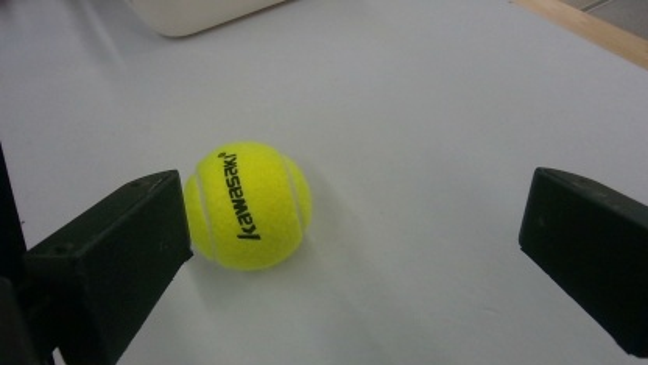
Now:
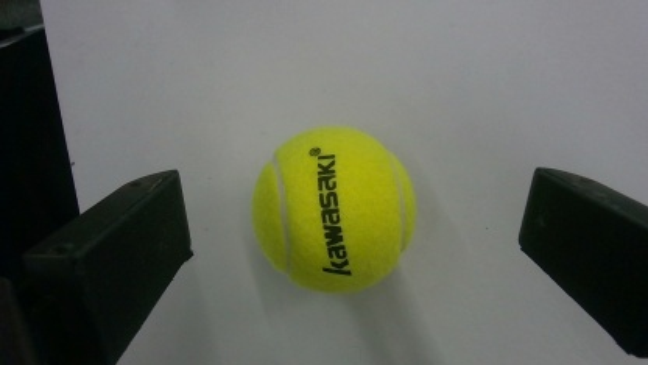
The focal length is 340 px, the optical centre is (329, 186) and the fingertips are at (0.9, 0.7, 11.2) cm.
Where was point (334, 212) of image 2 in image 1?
[238, 189]
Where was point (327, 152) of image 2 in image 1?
[230, 152]
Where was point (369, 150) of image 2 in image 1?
[262, 149]
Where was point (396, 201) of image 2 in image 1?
[285, 179]
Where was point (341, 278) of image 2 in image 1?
[253, 242]
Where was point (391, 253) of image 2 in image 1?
[289, 218]
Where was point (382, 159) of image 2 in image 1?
[272, 154]
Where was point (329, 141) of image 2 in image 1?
[232, 147]
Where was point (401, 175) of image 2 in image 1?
[290, 165]
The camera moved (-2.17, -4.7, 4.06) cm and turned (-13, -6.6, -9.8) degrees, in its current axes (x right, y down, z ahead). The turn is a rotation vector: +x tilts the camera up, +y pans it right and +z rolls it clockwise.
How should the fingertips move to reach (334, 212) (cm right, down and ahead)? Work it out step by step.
In image 1: (238, 189)
Lens distortion: small
With the camera's turn undone = (238, 189) rotated by (13, 6.6, 9.8) degrees = (284, 99)
Shift in y = 99 - 212 = -113 px
Pixels from centre = 99 - 186 = -87 px
Depth = (focal length × move down - pixels from centre × move ahead) / shift = (340 × (-4.7) - (-87) × 4.06) / (-113) = (-1598 - (-353.22)) / (-113) = -1244.78 / (-113) = 11.0 cm
Right of the camera = (x - centre x) × depth / focal length = (334 - 329) × 11.0 / 340 = 0.2 cm
Down from the camera = (y - centre y) × depth / focal length = (212 - 186) × 11.0 / 340 = 0.8 cm
Offset = (right, down, depth) - fingertips = (0.2, 0.8, 11.0) - (0.9, 0.7, 11.2) = (-0.7, 0.1, -0.2) cm
Would closing now pinch that exact spot? yes
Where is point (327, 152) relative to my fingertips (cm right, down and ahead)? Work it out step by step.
In image 1: (230, 152)
Lens distortion: small
With the camera's turn undone = (230, 152) rotated by (13, 6.6, 9.8) degrees = (281, 59)
Shift in y = 59 - 152 = -93 px
Pixels from centre = 59 - 186 = -127 px
Depth = (focal length × move down - pixels from centre × move ahead) / shift = (340 × (-4.7) - (-127) × 4.06) / (-93) = (-1598 - (-515.62)) / (-93) = -1082.38 / (-93) = 11.6 cm
Right of the camera = (x - centre x) × depth / focal length = (327 - 329) × 11.6 / 340 = -0.1 cm
Down from the camera = (y - centre y) × depth / focal length = (152 - 186) × 11.6 / 340 = -1.2 cm
Offset = (right, down, depth) - fingertips = (-0.1, -1.2, 11.6) - (0.9, 0.7, 11.2) = (-1.0, -1.9, 0.4) cm
Would closing now pinch that exact spot? maybe
